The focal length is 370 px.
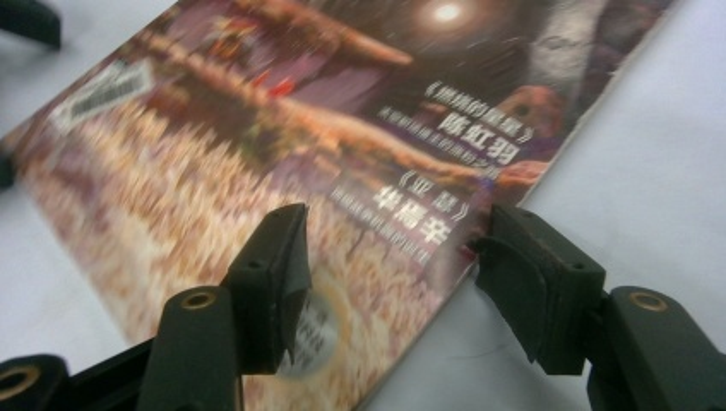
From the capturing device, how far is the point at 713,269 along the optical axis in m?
0.097

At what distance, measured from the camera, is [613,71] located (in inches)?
4.91

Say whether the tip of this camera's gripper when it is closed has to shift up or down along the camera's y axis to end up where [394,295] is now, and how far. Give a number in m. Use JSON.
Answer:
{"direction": "down", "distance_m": 0.019}

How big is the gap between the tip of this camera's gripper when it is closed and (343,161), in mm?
25

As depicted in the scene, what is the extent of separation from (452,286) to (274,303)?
0.054 meters

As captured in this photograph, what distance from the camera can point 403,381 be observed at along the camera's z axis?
98 mm

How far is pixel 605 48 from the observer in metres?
0.129

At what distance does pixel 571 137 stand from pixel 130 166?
0.148m

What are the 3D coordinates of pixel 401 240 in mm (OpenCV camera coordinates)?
(10, 9, 97)

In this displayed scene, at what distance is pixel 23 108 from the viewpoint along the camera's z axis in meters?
0.172

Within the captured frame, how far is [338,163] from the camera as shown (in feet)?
0.377

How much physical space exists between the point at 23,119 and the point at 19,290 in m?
0.087

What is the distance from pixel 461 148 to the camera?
0.121 metres

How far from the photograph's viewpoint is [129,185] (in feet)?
0.414

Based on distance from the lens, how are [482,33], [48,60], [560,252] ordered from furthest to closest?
[48,60]
[482,33]
[560,252]

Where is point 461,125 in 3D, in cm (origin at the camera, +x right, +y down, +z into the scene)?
(3.3, -2.7, 12.4)

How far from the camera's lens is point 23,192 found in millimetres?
148

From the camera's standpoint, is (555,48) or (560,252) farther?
(555,48)

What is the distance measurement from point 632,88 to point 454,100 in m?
0.058

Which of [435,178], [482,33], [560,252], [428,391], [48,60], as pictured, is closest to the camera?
[560,252]

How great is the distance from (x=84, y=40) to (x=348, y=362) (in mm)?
205

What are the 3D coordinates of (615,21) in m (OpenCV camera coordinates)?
(0.091, -0.066, 0.132)

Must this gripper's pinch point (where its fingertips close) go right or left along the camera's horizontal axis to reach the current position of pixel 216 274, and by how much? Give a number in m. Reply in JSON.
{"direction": "left", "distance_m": 0.048}

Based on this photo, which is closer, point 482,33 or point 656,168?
point 656,168

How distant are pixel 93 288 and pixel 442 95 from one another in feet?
0.446

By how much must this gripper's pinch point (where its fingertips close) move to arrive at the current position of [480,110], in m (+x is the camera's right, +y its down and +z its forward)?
(0.031, -0.039, 0.013)

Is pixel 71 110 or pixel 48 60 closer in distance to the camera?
pixel 71 110
